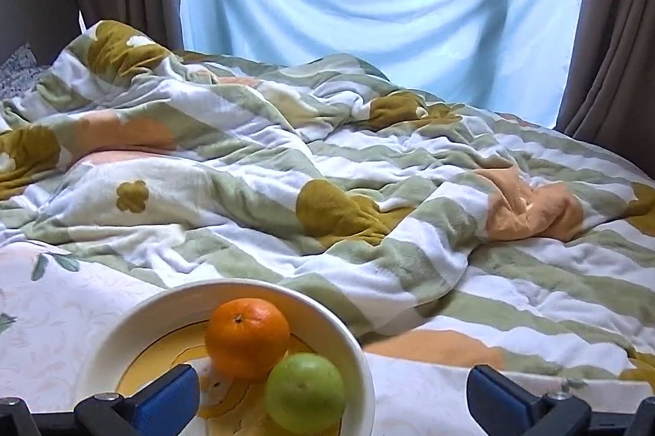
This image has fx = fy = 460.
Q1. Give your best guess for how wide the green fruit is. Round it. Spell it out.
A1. Five centimetres

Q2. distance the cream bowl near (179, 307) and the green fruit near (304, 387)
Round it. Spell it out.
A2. Thirteen centimetres

